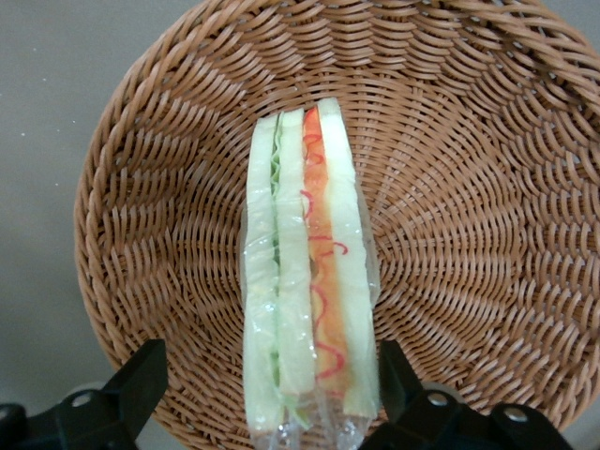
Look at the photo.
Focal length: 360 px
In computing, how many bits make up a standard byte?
Eight bits

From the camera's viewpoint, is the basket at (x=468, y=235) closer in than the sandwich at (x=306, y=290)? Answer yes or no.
no

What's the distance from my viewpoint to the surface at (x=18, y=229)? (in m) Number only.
0.252

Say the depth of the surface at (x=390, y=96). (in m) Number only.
0.204

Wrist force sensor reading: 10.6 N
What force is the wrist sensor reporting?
The wrist sensor is reporting 10.6 N.

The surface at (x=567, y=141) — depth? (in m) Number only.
0.177

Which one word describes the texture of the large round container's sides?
Woven

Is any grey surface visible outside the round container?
Yes, a grey surface is visible around it.

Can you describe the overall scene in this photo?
A long sandwich in clear plastic wrapping lies in a round brown wicker basket. The basket rests on a plain grey surface. Two black gripper fingers reach in from the bottom corners.

